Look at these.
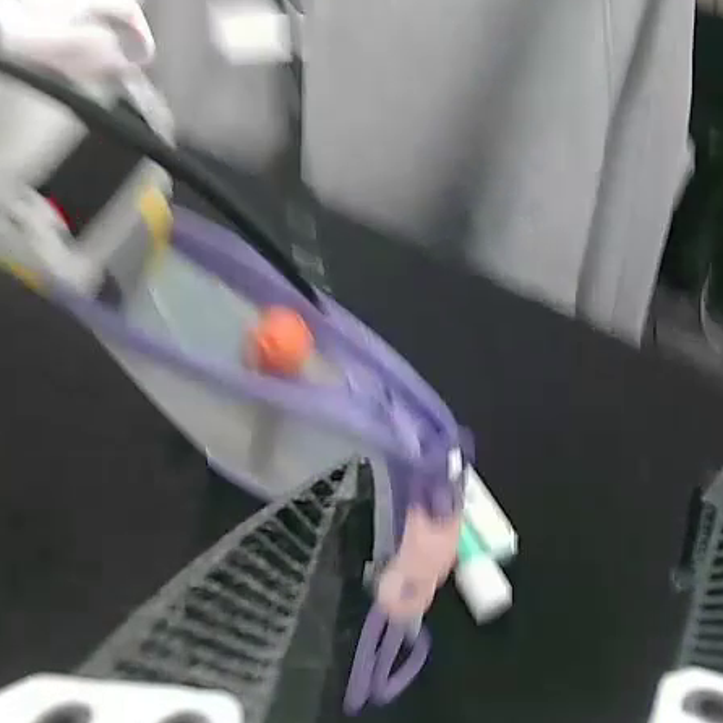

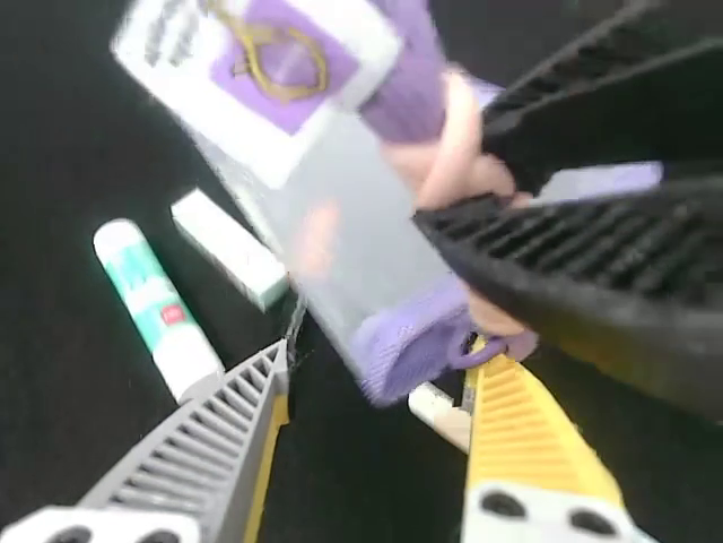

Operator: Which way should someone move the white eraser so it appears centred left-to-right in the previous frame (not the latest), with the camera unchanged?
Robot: left
